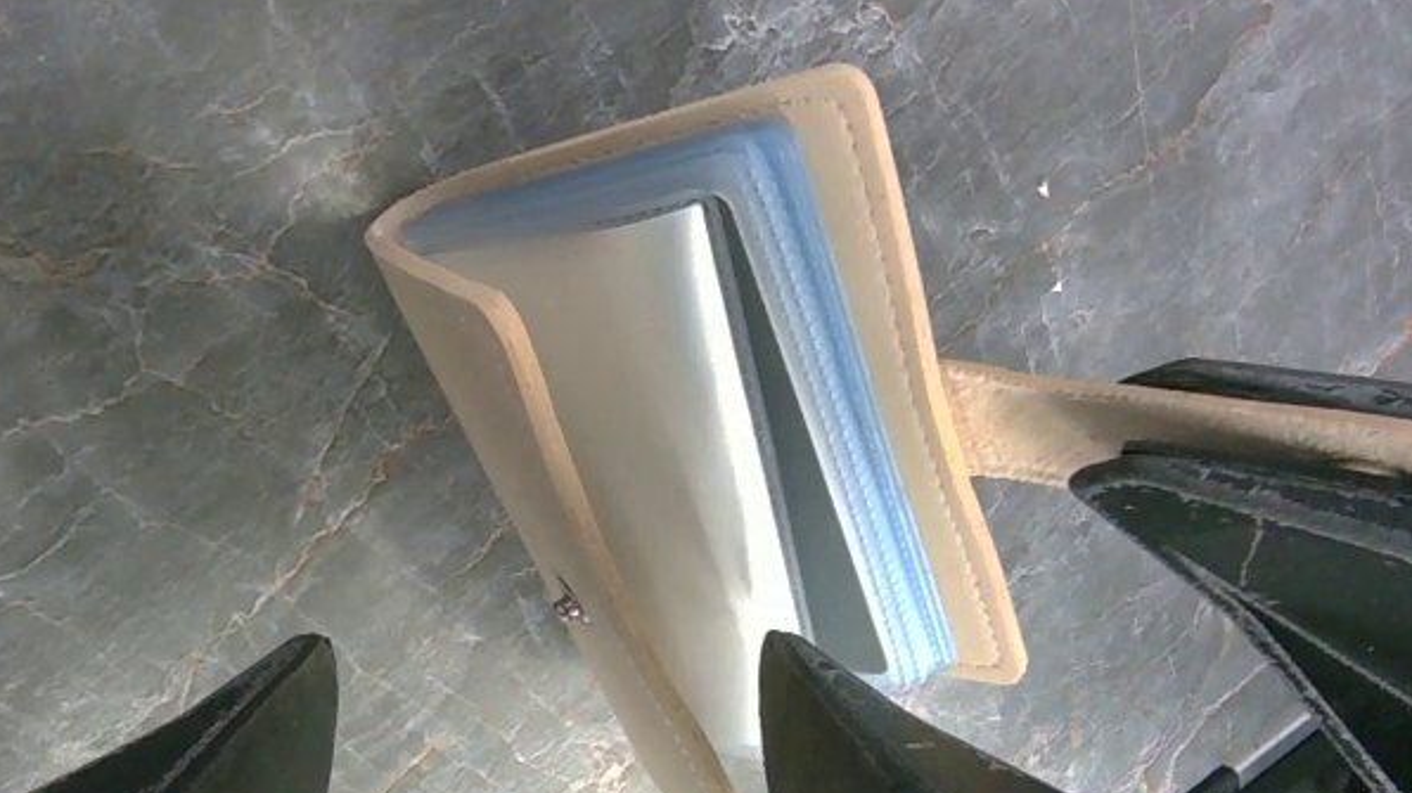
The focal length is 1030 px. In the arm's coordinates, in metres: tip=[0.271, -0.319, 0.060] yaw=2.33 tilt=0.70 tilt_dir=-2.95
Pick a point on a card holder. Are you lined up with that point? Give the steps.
Card holder: at (676, 245)
Spot straight below the gripper: (435, 553)
Error right in the picture ≈ 0.013 m
Error up in the picture ≈ 0.058 m
Picture right, in the arm's axes = (cos(yaw), sin(yaw)) = (cos(2.33), sin(2.33)) = (-0.688, 0.725)
Picture up, in the arm's axes = (-sin(yaw), cos(yaw)) = (-0.725, -0.688)
Move = error right · picture right + error up · picture up = 0.013 · (-0.688, 0.725) + 0.058 · (-0.725, -0.688) = (-0.051, -0.030) m
Goal = tip + move = (0.271, -0.319) + (-0.051, -0.030) = (0.220, -0.349) m
Length of the move = √((-0.051)² + (-0.030)²) = 0.059 m
Lined up (within 0.02 m)? 0.059 ≥ 0.02, so no
